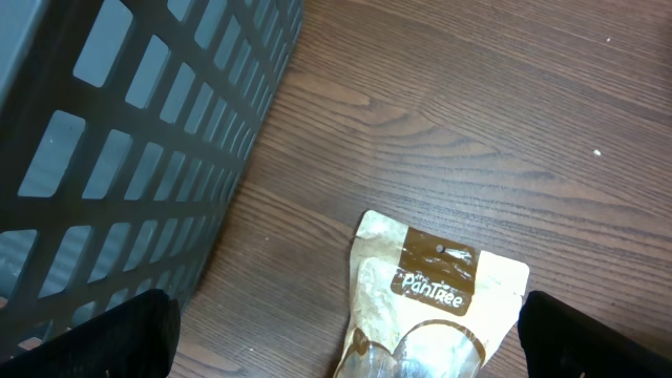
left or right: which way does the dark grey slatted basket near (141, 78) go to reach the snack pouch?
right

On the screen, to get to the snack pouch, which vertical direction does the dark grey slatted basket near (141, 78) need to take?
down

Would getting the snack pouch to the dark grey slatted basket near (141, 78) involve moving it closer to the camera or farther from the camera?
closer

